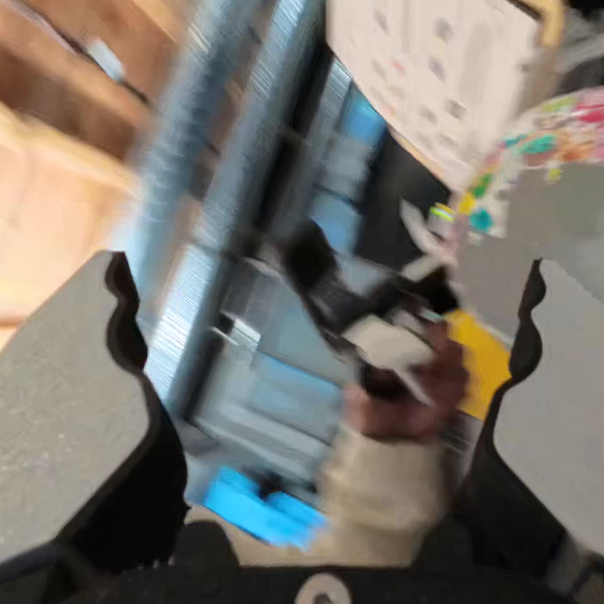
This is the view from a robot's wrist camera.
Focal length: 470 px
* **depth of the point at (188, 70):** 313 centimetres.
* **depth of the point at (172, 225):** 340 centimetres.
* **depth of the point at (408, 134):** 74 centimetres.
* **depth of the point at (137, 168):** 316 centimetres.
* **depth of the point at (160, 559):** 31 centimetres.
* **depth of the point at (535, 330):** 9 centimetres.
